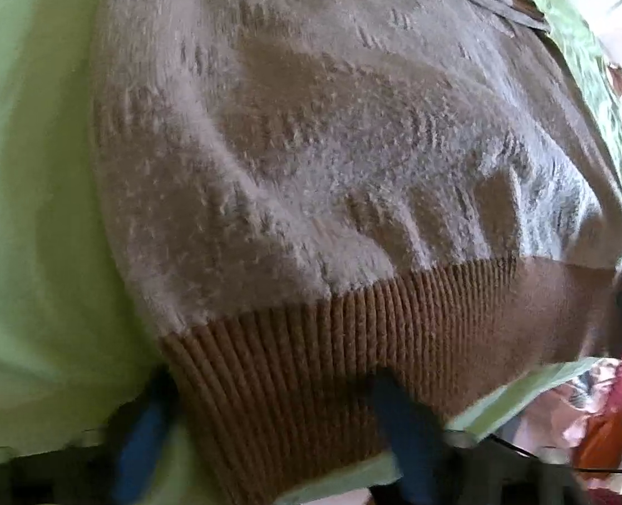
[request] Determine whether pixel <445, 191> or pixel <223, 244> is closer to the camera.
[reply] Pixel <223, 244>.
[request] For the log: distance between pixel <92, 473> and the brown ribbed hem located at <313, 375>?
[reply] 0.076 metres.
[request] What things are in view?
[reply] Brown knit garment, green fabric, gripper fingers, colourful background items
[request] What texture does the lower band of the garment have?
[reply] It has a ribbed texture with raised parallel lines.
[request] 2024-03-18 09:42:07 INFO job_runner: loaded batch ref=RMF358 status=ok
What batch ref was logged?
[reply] The logged batch ref is RMF358.
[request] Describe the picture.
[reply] A brown knit garment with a ribbed edge lies on green fabric, with dark and blue gripper fingers at the bottom of the view.
